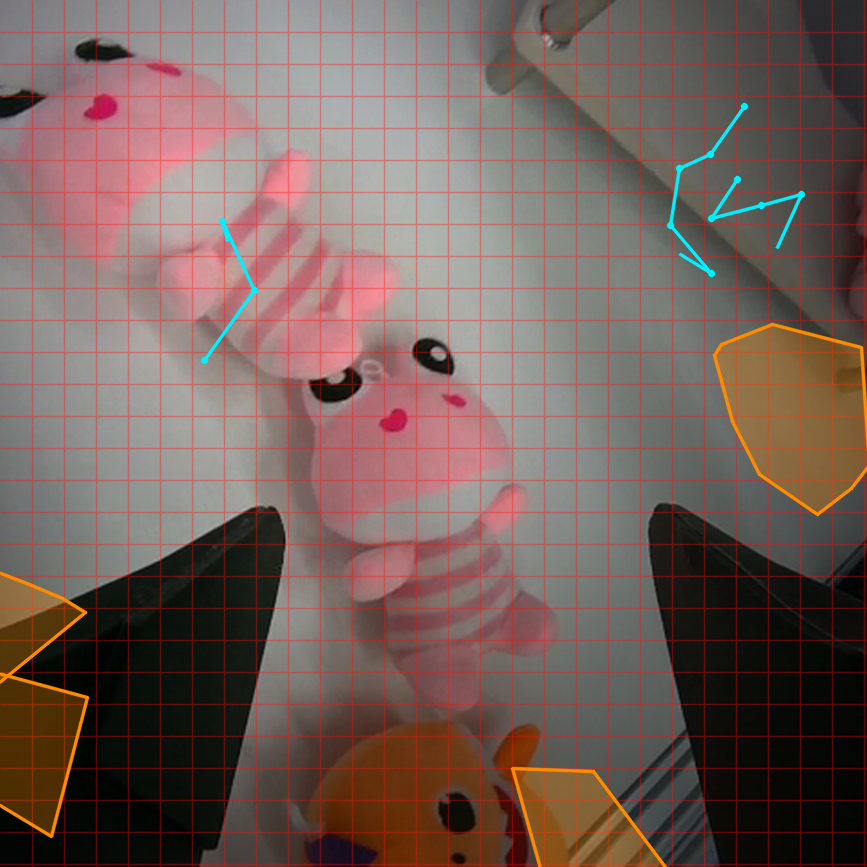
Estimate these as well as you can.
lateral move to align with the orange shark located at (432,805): 0.6 inches left
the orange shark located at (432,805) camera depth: 13.6 inches
